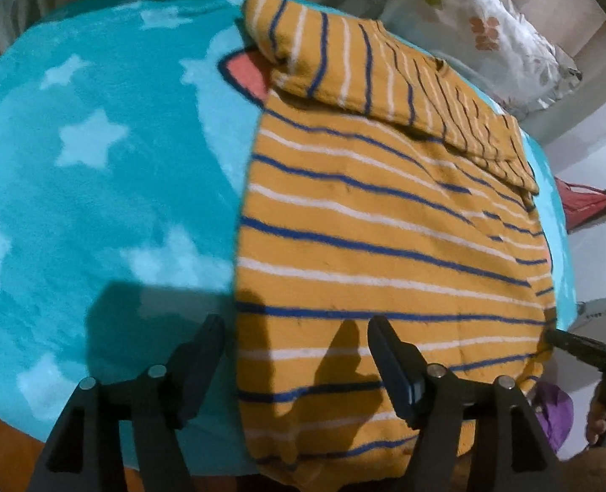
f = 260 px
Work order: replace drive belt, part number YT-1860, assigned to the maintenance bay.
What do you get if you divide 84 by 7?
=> Dividing 84 by 7 gives 12.
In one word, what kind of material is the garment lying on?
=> Fabric
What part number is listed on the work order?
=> YT-1860
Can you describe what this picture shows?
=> A mustard-yellow garment with blue and white stripes lies partly folded on a blue star-patterned cloth, with dark gripper fingers in the foreground.
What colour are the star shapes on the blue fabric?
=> Pale blue or whitish
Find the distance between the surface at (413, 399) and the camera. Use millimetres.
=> 65 millimetres
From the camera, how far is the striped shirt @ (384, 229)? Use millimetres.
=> 152 millimetres
